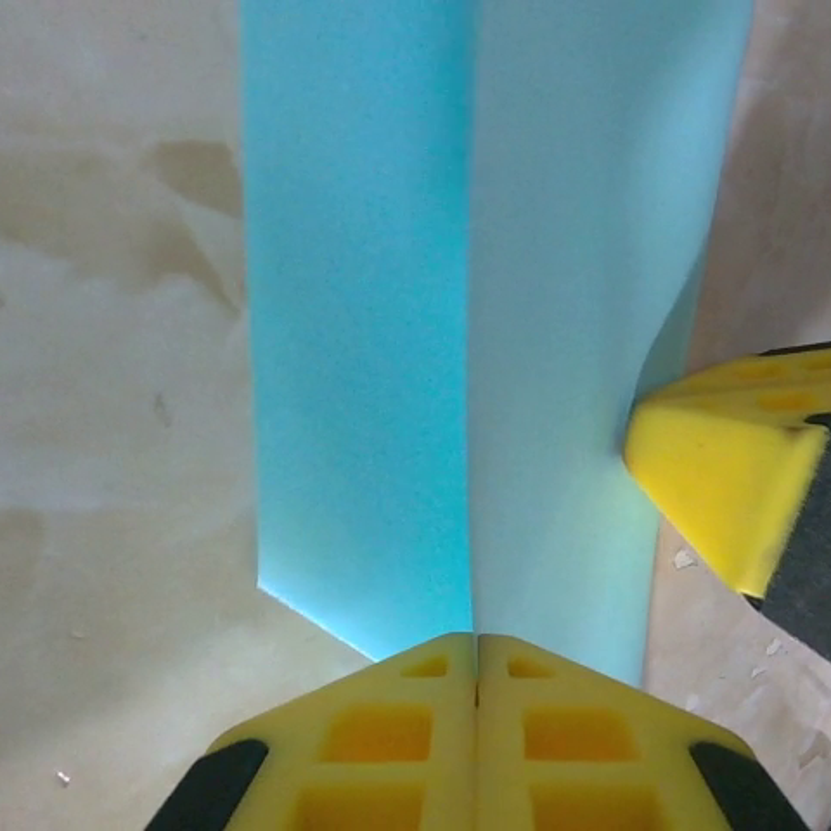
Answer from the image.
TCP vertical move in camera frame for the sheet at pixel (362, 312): up
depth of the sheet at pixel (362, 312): 0.097 metres
